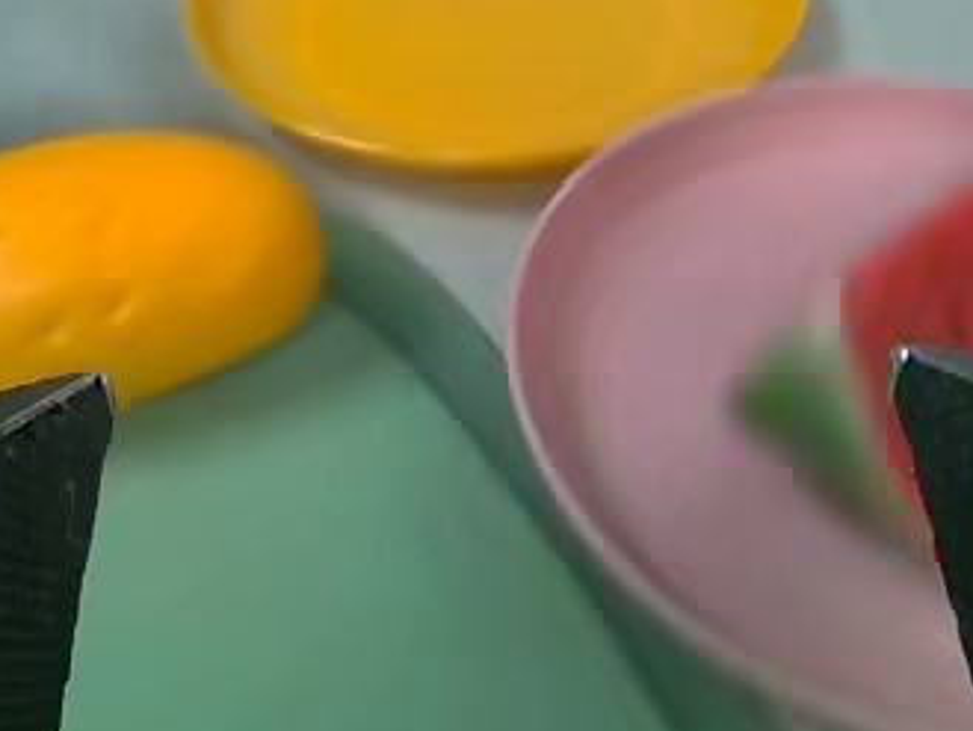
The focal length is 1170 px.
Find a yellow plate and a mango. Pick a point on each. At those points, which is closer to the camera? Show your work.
Yellow plate: pixel (456, 1), depth ≈ 39.7 cm
Mango: pixel (140, 258), depth ≈ 24.0 cm
Comparison: 24.0 < 39.7
Closer to the camera: mango
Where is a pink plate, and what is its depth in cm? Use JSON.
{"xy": [681, 250], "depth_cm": 29.3}
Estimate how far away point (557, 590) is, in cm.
23.5
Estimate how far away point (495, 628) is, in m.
0.230
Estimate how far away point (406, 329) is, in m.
0.285
